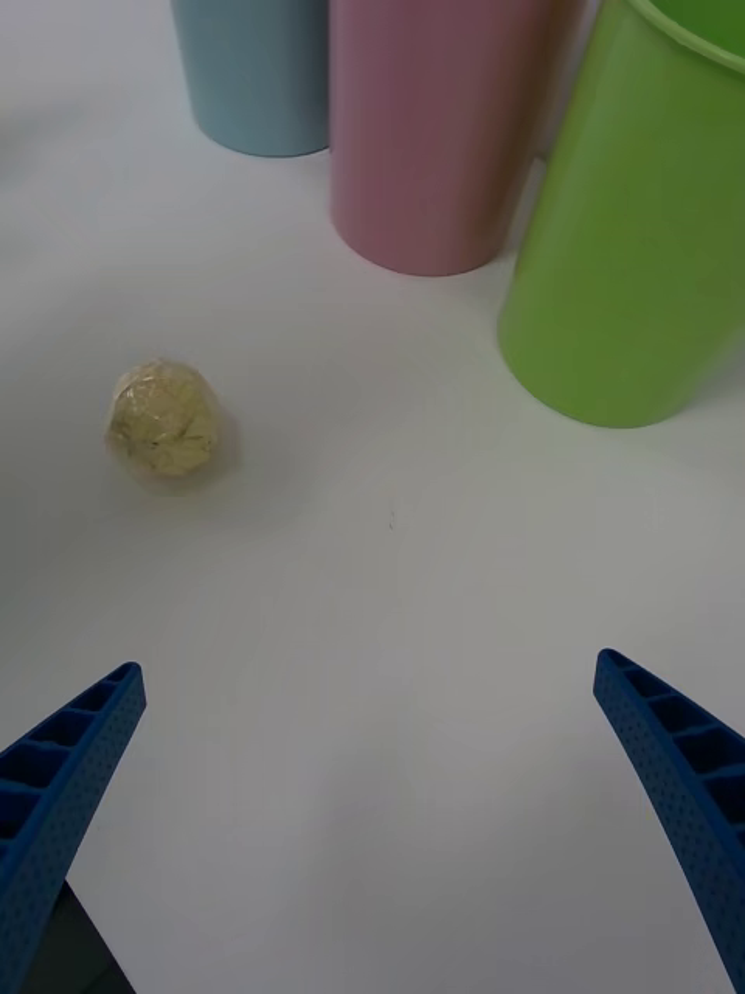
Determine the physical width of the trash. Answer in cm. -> approximately 5.9 cm
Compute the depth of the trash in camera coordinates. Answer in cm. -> approximately 32.9 cm
